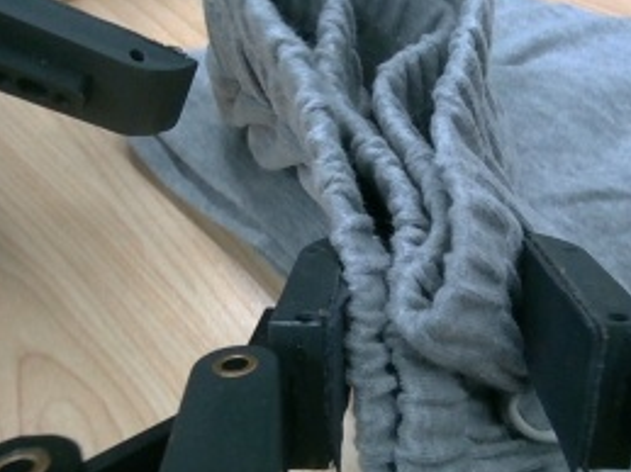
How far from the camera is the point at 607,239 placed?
14.9 centimetres

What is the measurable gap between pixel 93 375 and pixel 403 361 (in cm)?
11.7

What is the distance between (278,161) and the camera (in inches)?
6.63

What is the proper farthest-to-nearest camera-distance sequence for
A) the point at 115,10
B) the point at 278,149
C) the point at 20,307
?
1. the point at 115,10
2. the point at 20,307
3. the point at 278,149

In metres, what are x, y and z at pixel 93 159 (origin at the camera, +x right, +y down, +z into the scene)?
(-0.086, -0.030, 0.223)

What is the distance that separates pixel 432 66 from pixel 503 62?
0.313ft

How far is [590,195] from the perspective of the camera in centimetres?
15.6

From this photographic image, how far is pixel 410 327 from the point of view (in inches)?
3.12

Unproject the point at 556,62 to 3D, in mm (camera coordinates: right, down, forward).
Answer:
(89, -65, 185)

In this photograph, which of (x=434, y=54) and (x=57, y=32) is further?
(x=57, y=32)

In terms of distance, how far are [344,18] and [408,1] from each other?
2.3cm

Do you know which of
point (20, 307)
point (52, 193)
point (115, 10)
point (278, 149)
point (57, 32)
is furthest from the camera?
point (115, 10)

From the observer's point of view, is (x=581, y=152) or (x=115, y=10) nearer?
(x=581, y=152)

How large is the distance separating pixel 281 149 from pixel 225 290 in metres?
0.049

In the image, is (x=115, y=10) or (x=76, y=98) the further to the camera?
(x=115, y=10)

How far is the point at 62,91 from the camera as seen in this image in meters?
0.144

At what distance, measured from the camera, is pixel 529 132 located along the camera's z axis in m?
0.175

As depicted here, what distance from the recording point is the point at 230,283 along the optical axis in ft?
0.581

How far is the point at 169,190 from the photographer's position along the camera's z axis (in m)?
0.205

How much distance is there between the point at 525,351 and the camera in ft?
0.293

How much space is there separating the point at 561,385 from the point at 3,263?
0.620ft

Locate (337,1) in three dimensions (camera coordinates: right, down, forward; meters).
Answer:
(0.005, -0.052, 0.117)

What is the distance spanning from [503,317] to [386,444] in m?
0.029
